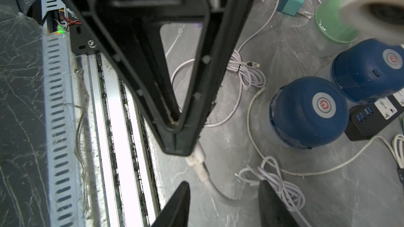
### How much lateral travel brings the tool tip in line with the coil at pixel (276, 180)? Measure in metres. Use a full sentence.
Measured sideways from the fingers, the position of the coil at pixel (276, 180) is 0.094 m right.

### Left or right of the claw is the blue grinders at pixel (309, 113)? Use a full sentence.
The blue grinders at pixel (309, 113) lies to the gripper's right.

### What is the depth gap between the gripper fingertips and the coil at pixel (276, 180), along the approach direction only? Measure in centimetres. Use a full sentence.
In the pointing direction, the distance still to close between the jaws and the coil at pixel (276, 180) is 11.9 cm.

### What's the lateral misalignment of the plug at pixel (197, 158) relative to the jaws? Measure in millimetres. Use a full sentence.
In the left-right direction, the plug at pixel (197, 158) is displaced from the claw by 12 mm left.

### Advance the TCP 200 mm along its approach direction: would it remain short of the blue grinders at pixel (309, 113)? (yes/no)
no

